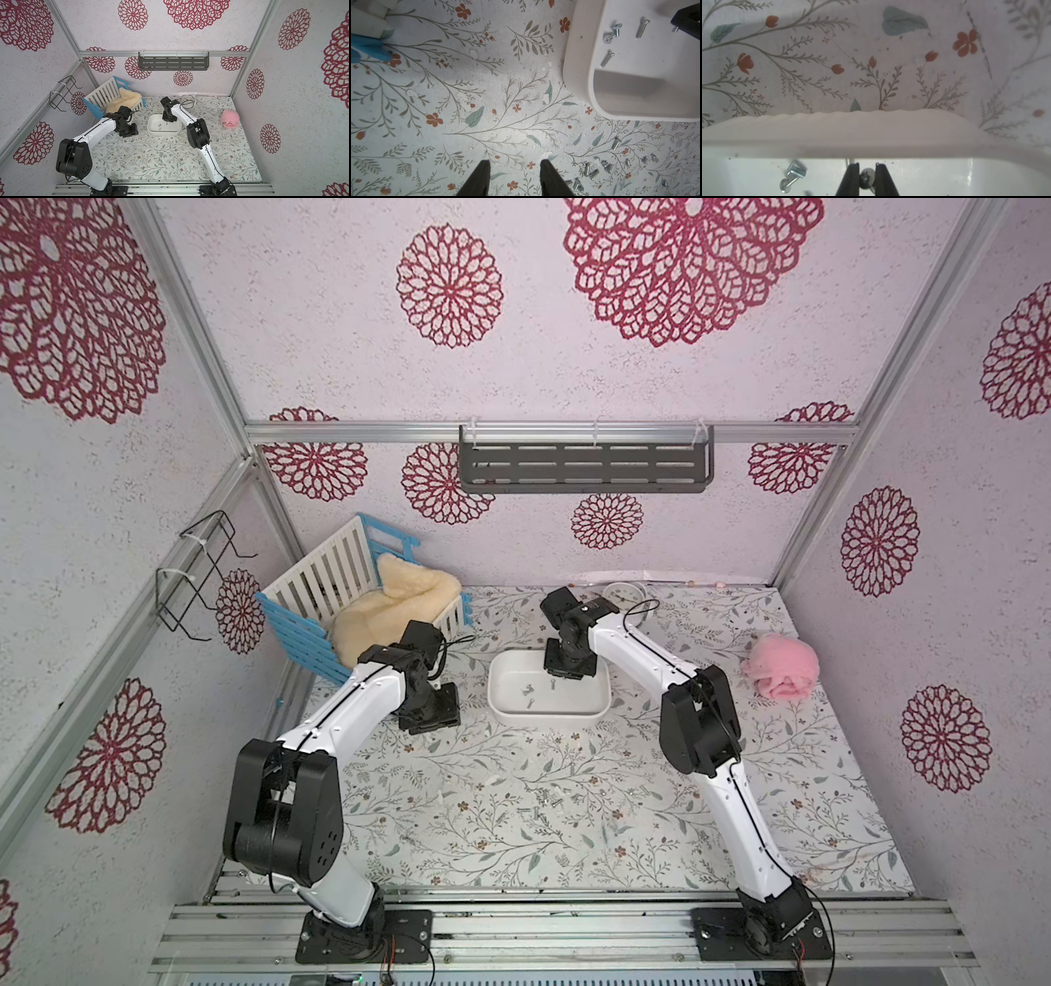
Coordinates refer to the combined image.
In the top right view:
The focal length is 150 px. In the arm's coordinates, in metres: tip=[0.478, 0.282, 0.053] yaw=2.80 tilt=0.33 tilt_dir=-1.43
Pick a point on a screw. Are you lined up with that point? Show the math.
Screw: at (866, 178)
Where the gripper would land: (867, 173)
Error right in the image: about -0.001 m
Error up in the image: about -0.003 m
Image right, in the arm's axes = (cos(yaw), sin(yaw)) = (cos(2.80), sin(2.80)) = (-0.942, 0.335)
Image up, in the arm's axes = (-sin(yaw), cos(yaw)) = (-0.335, -0.942)
Move = error right * image right + error up * image up = -0.001 * (-0.942, 0.335) + (-0.003) * (-0.335, -0.942) = (0.002, 0.002) m
Goal = tip + move = (0.478, 0.282) + (0.002, 0.002) = (0.480, 0.284) m
Length of the move = sqrt(0.002^2 + 0.002^2) = 0.003 m
Lined up (within 0.02 m)? 0.003 < 0.02, so yes
